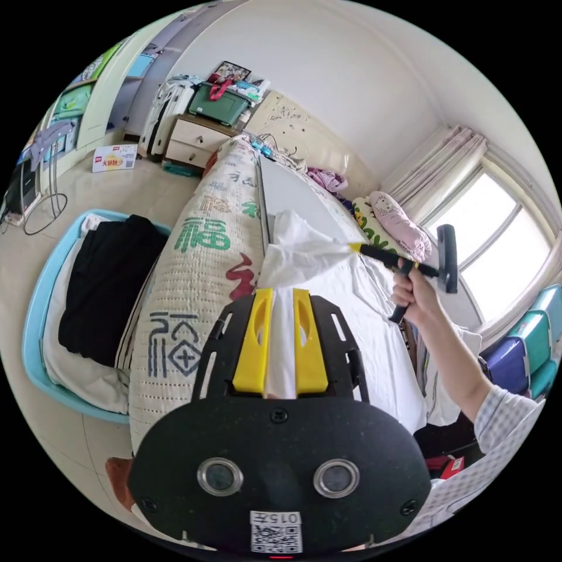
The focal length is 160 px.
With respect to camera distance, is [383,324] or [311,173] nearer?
[383,324]

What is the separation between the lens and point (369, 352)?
0.290 m

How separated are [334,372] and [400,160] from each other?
294.8 cm

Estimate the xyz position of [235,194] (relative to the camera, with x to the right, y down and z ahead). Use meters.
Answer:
(-0.134, -0.247, 0.399)

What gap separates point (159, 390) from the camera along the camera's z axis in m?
0.108

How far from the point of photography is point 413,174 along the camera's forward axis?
1444 millimetres

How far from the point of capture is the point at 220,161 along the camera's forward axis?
56.4 centimetres

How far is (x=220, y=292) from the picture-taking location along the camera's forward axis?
204 mm

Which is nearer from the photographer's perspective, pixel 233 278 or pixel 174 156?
pixel 233 278

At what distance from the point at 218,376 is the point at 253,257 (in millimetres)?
239

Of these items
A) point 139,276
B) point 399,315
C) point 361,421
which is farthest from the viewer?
point 139,276

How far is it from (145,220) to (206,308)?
42.1 centimetres

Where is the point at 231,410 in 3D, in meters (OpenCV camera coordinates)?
(-0.018, 0.043, 0.046)

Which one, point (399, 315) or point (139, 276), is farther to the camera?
point (139, 276)

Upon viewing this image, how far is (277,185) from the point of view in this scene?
614mm

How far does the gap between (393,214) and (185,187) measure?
6.002ft

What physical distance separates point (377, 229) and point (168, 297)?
164.2 cm

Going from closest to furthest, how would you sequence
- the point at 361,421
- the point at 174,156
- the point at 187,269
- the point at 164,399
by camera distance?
the point at 361,421 < the point at 164,399 < the point at 187,269 < the point at 174,156

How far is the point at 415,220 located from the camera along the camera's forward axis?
4.948ft

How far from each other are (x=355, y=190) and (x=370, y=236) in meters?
1.097

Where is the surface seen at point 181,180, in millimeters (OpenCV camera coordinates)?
(-872, -893, 1074)

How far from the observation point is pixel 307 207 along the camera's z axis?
0.639 meters

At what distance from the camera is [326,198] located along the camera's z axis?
1.149 metres
